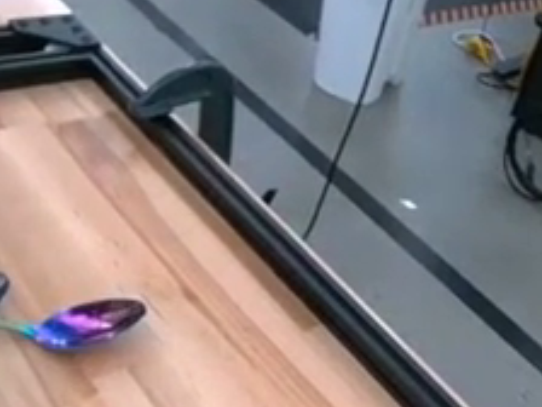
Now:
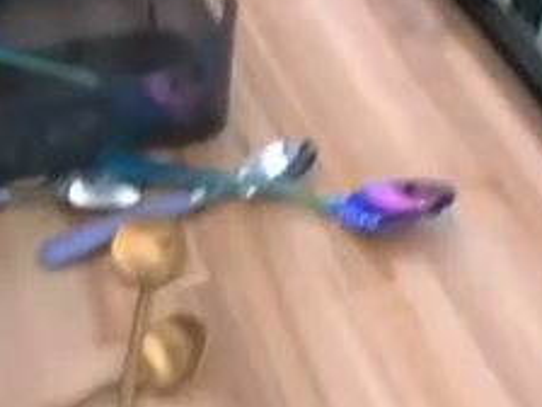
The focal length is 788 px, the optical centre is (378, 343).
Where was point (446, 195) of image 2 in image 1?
[138, 310]
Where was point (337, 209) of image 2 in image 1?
[32, 334]
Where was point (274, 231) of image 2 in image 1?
out of view
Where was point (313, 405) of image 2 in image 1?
out of view
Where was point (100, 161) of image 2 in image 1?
out of view
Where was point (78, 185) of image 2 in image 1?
out of view
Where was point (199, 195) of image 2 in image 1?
out of view
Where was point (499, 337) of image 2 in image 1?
out of view
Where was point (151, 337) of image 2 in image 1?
out of view
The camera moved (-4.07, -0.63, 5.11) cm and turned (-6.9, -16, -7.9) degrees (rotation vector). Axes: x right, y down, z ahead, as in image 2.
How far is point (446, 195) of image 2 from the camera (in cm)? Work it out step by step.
Match in image 1: (138, 310)
Lens distortion: small
Corrected for the turn = (138, 310) rotated by (6.9, 16, 7.9) degrees = (376, 200)
Disparity in x = 376 − 446 = -70 px
Pixels from centre = 376 − 378 = -2 px
Depth = (focal length × move right − pixels from centre × move ahead) ÷ disparity = (788 × (-4.07) − (-2) × 5.11) ÷ (-70) = (-3207.16 − (-10.22)) ÷ (-70) = -3196.94 ÷ (-70) = 45.7 cm
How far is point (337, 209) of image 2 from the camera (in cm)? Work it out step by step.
Match in image 1: (32, 334)
Lens distortion: small
Corrected for the turn = (32, 334) rotated by (6.9, 16, 7.9) degrees = (279, 212)
Disparity in x = 279 − 337 = -58 px
Pixels from centre = 279 − 378 = -99 px
Depth = (focal length × move right − pixels from centre × move ahead) ÷ disparity = (788 × (-4.07) − (-99) × 5.11) ÷ (-58) = (-3207.16 − (-505.89)) ÷ (-58) = -2701.27 ÷ (-58) = 46.6 cm
